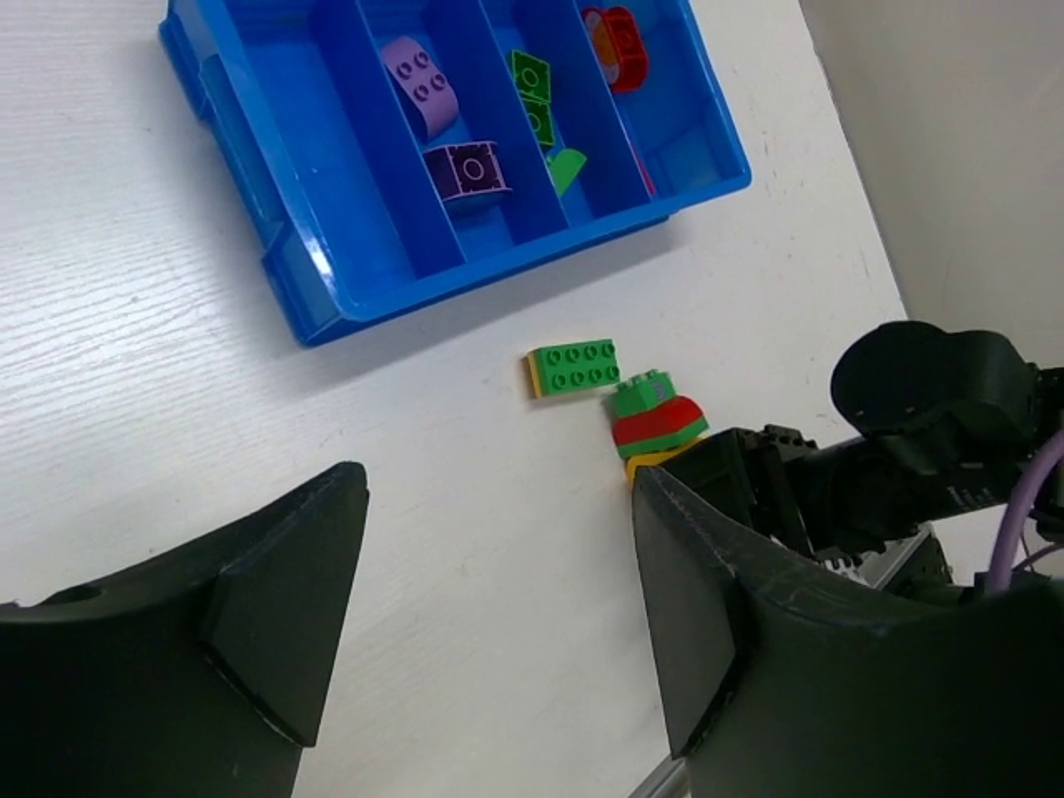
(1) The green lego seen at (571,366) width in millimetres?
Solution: Approximately 31 millimeters.
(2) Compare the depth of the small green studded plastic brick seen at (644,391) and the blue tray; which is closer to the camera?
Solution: The closer one is the blue tray.
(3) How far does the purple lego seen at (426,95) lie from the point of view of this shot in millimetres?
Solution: 403 millimeters from the camera.
